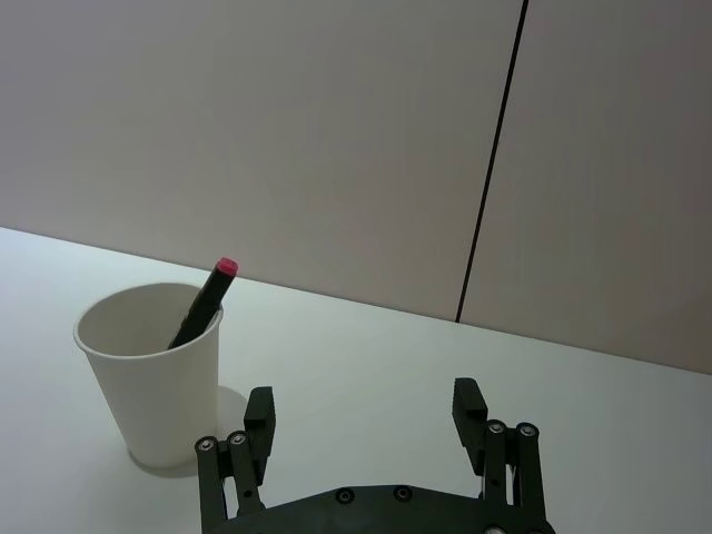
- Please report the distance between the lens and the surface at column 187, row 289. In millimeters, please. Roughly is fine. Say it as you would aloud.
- three hundred eighteen millimetres
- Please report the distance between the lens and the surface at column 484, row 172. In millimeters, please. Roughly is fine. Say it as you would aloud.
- four hundred seventeen millimetres
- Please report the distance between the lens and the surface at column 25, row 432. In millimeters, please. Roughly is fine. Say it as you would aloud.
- three hundred thirty-four millimetres
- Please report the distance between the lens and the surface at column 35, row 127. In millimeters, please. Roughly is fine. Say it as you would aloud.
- five hundred twenty-six millimetres
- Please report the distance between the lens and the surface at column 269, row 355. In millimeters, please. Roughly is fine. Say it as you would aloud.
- four hundred thirty millimetres
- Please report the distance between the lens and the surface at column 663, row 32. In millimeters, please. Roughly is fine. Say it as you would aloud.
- three hundred twenty-nine millimetres
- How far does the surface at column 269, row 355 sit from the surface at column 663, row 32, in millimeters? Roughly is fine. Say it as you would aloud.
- four hundred twenty-five millimetres
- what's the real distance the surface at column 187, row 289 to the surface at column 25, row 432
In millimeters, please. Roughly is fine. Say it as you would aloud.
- one hundred seventy-three millimetres
